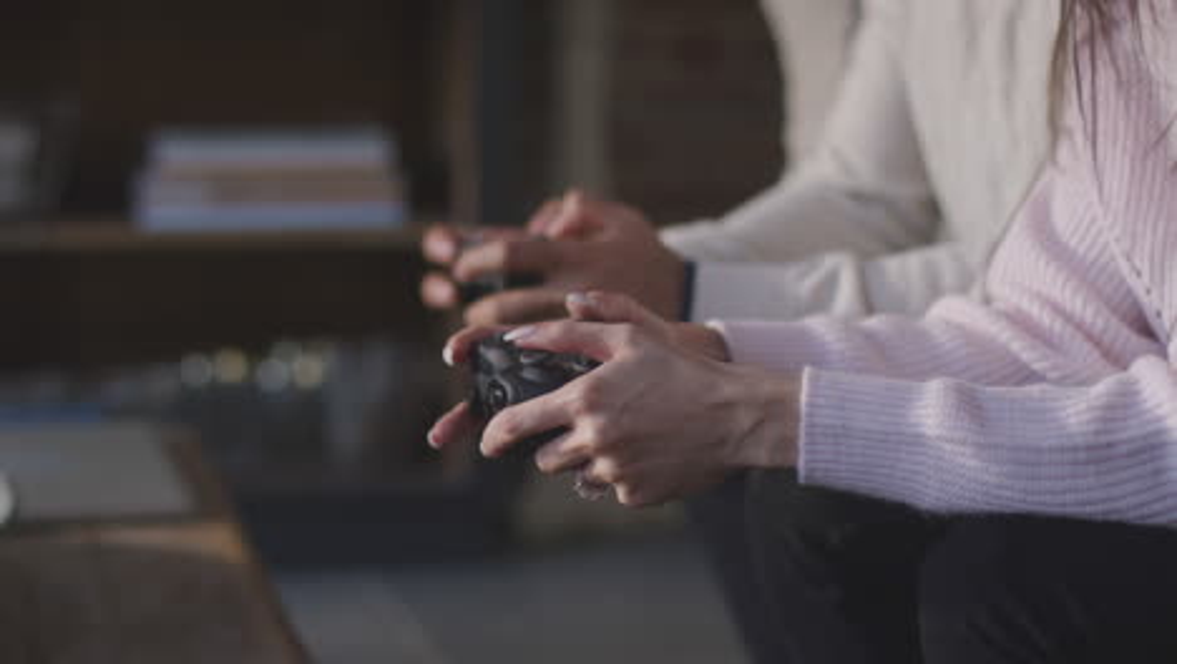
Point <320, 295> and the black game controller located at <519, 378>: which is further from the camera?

Point <320, 295>.

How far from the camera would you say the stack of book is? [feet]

Roughly 8.6 ft.

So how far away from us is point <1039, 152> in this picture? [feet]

Roughly 5.1 ft.

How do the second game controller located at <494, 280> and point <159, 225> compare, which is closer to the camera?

The second game controller located at <494, 280>.

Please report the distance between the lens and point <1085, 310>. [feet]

Roughly 4.9 ft.

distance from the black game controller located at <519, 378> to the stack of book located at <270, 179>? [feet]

Roughly 4.1 ft.

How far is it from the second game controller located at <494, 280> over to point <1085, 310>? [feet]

Roughly 1.3 ft.

